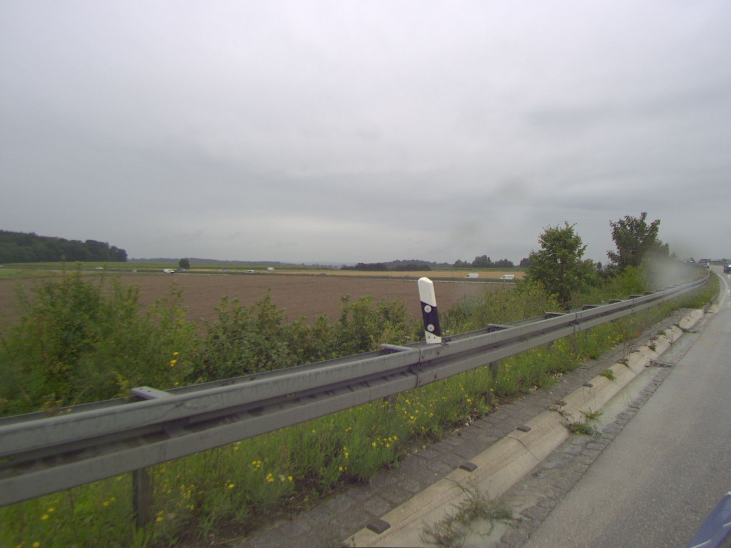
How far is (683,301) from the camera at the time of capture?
52.5 feet

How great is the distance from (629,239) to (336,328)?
30.1m

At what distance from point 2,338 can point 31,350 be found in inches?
14.1

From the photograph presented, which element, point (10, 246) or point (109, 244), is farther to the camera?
point (109, 244)

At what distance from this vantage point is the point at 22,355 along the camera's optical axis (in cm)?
509

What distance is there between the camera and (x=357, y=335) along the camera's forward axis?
9786 mm

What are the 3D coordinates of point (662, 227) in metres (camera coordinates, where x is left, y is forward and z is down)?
(-21.74, 32.50, -3.31)

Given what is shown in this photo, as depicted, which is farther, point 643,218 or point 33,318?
point 643,218

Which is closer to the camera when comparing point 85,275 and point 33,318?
point 33,318

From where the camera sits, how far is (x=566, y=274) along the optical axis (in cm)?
2150

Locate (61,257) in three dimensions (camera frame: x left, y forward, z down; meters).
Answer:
(3.39, 5.17, -0.18)

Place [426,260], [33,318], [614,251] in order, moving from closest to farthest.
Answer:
[426,260] → [33,318] → [614,251]

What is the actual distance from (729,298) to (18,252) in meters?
25.4

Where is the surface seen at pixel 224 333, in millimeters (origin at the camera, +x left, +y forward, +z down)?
(2555, 8372, 1041)

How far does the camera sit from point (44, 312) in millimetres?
5067

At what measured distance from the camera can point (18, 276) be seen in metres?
4.89

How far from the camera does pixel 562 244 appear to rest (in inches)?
881

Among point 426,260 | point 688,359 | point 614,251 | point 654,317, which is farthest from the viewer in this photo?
point 614,251

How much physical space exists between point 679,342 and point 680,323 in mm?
2504

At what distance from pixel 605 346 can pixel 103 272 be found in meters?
7.41

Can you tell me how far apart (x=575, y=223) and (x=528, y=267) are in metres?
3.10

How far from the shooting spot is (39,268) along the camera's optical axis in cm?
486

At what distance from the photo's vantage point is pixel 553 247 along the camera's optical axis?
23.0 metres
